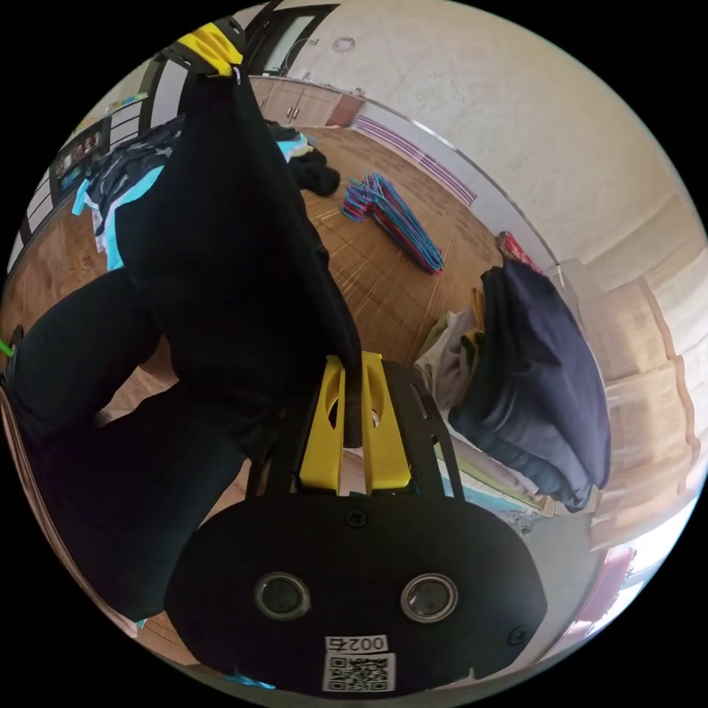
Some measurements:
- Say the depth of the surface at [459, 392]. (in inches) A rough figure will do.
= 11
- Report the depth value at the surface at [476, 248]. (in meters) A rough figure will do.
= 1.13
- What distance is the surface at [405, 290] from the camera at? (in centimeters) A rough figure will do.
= 57
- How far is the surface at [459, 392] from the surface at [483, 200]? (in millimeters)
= 2352
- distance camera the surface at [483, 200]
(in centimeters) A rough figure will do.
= 150
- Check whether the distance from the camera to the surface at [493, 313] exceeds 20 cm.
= Yes.
